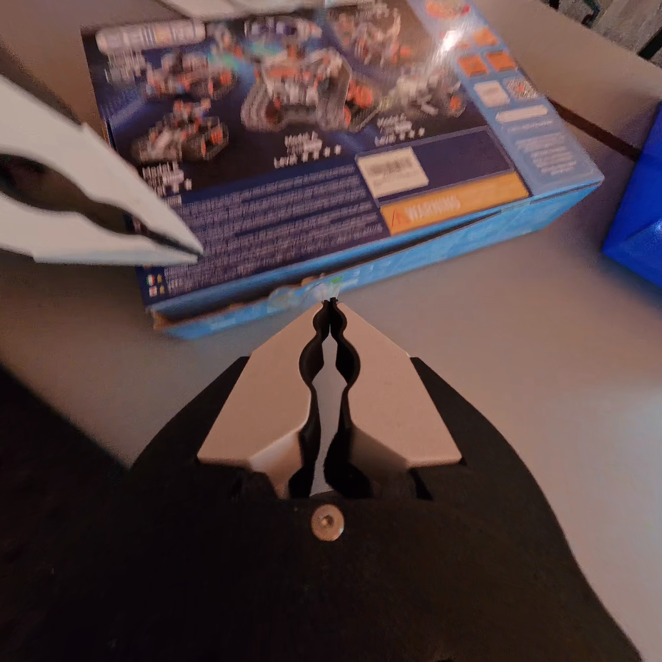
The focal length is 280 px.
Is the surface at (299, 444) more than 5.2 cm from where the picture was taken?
yes

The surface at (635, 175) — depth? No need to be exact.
28 cm

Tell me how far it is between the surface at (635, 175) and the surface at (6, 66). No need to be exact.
46 cm

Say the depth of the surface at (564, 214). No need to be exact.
27 cm

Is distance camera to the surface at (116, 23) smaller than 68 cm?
yes

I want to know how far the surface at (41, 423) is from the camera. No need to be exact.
16 cm

